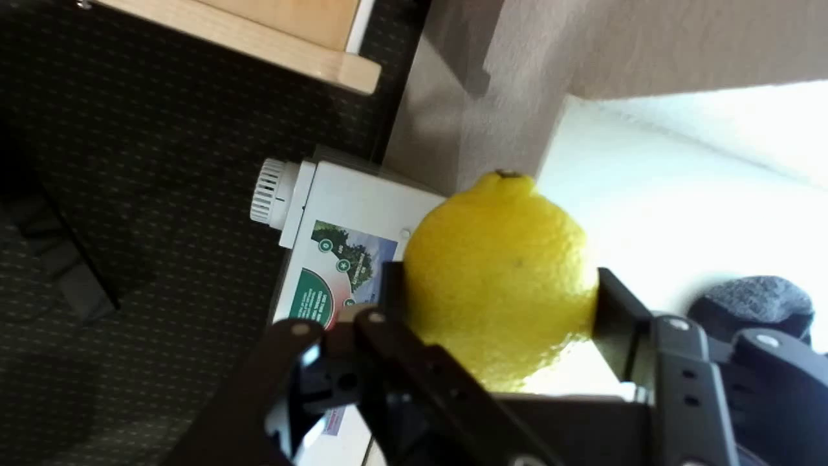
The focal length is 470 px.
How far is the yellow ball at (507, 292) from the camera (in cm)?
14.6
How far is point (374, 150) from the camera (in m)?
0.99
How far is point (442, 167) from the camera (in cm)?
50.4
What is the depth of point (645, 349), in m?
0.13
